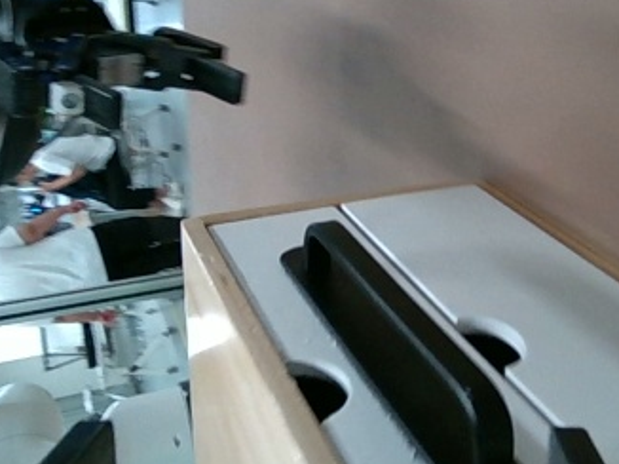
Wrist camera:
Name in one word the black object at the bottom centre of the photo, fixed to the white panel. Handle
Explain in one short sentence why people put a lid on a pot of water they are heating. A lid keeps the heat in so the water boils faster.
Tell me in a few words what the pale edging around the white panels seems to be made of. Light-coloured wood
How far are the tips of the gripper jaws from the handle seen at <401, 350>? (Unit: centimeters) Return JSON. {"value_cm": 12.8}
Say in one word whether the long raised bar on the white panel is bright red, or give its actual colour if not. Black
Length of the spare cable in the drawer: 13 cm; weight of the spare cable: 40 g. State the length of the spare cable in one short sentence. The spare cable is 13 cm long.
